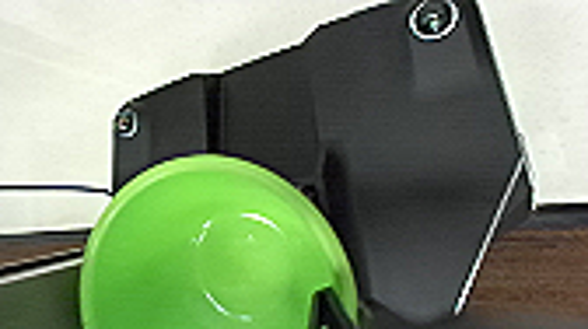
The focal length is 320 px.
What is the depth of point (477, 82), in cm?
37.1
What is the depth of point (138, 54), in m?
0.945
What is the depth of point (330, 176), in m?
0.406
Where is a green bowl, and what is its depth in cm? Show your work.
Position in the image: (211, 250)
Edge pixels: (89, 241), (337, 241)
Size in pixels = 337 - 89 = 248 px
True size ≈ 12.5 cm
Distance = focal length * true size / size in pixels = 320 * 12.5 / 248 = 16.1 cm
